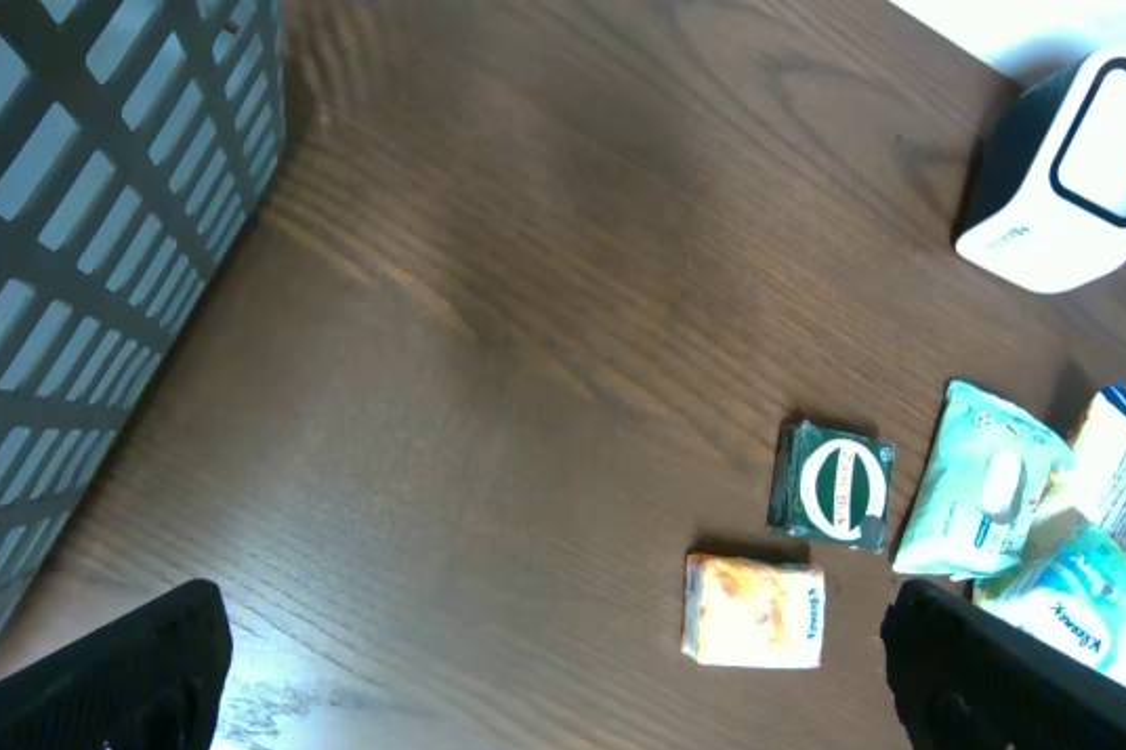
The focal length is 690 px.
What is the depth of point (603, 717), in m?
0.360
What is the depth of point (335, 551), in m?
0.342
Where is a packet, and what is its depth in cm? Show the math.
Position in the image: (996, 454)
Edges: (960, 578), (1014, 406)
Apparent size = √((1014 - 960)² + (578 - 406)²) = 180 px
Physical size ≈ 11.0 cm
Depth = focal length · physical size / apparent size = 690 · 11.0 / 180 = 42.2 cm
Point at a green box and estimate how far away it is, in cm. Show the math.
Position in the image: (828, 494)
Edges: (776, 478), (888, 494)
Apparent size = √((888 - 776)² + (494 - 478)²) = 113 px
Physical size ≈ 6.5 cm
Depth = focal length · physical size / apparent size = 690 · 6.5 / 113 = 39.7 cm
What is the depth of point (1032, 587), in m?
0.365
